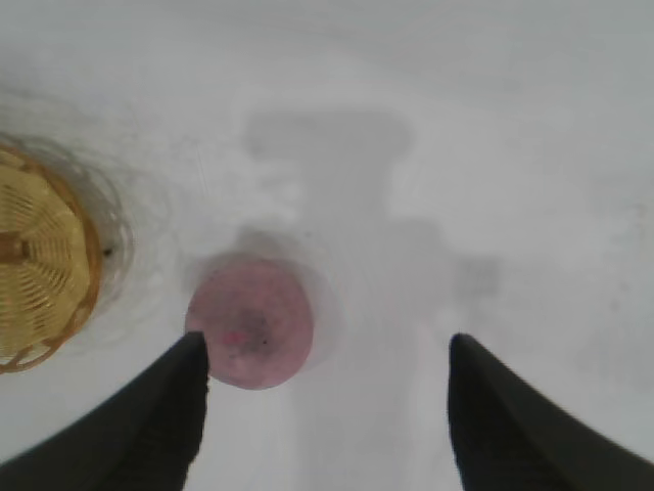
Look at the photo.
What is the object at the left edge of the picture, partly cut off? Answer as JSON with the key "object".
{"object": "wicker basket"}

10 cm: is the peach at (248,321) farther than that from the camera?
yes

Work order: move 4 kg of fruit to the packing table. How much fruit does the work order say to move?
The work order says to move 4 kg of fruit.

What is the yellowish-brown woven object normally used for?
Holding or carrying things

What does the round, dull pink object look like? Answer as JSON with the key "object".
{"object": "round fruit-like object"}

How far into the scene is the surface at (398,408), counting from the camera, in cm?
30

